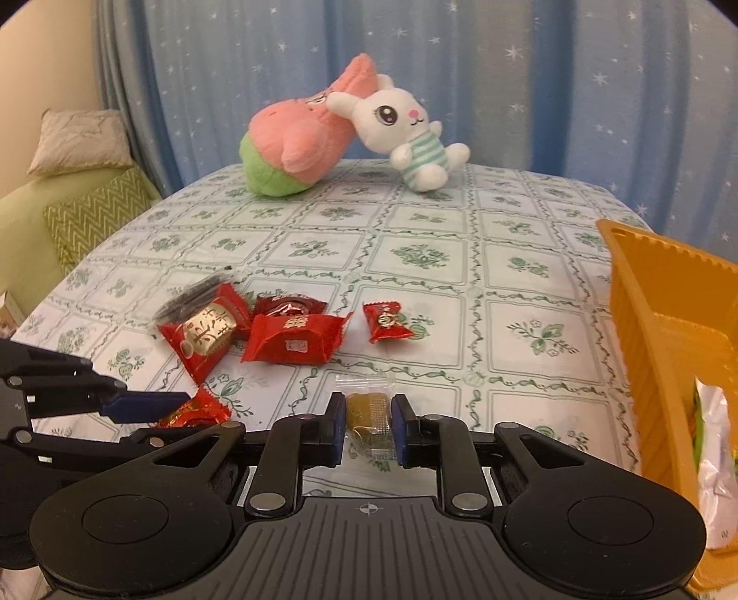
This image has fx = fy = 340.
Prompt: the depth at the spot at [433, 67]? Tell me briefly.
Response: Looks like 56.3 cm.

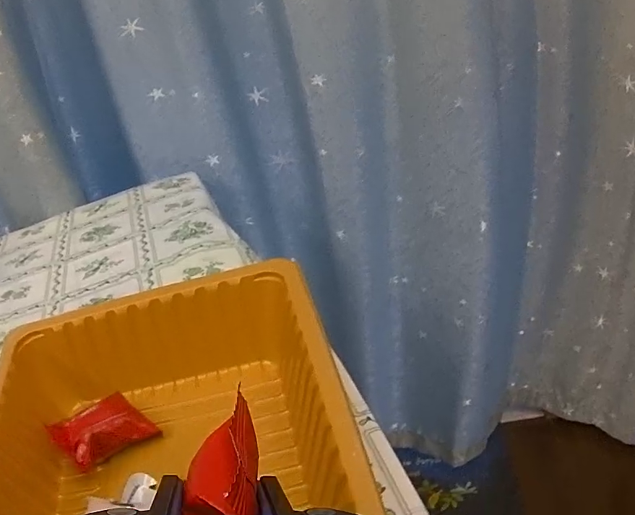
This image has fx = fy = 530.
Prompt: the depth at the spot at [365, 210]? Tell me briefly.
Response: Looks like 82.3 cm.

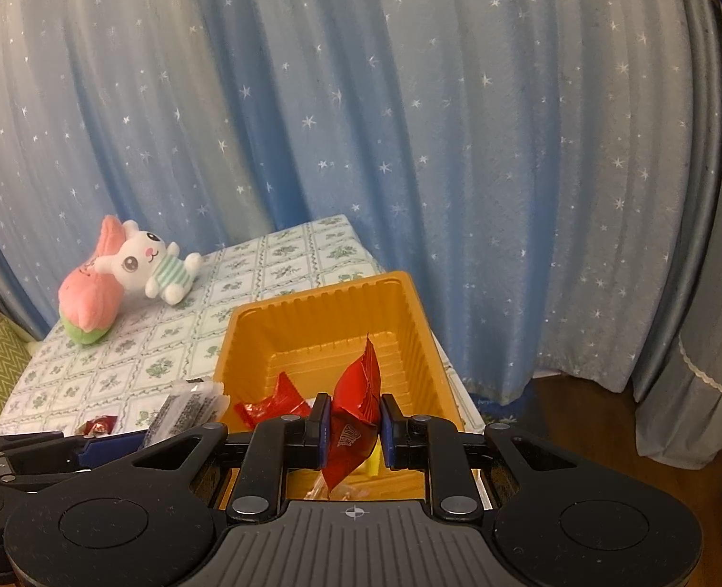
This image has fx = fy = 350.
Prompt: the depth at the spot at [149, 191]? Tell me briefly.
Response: Looks like 76.1 cm.

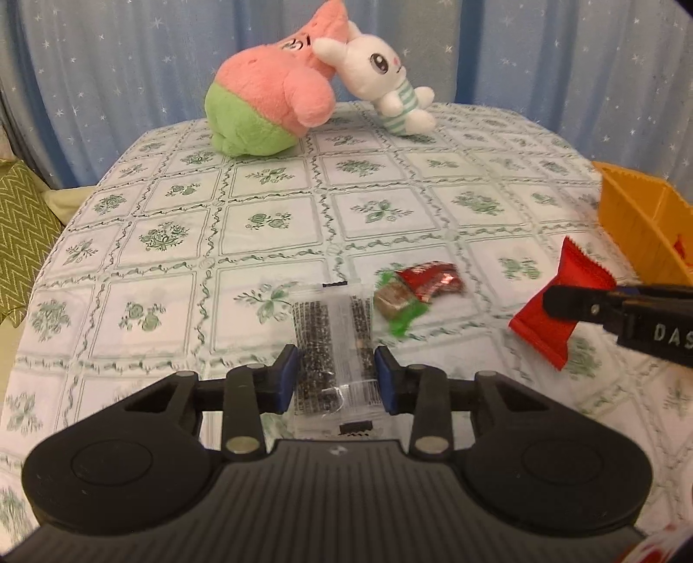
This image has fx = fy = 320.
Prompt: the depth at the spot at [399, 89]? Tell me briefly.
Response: Looks like 36.8 cm.

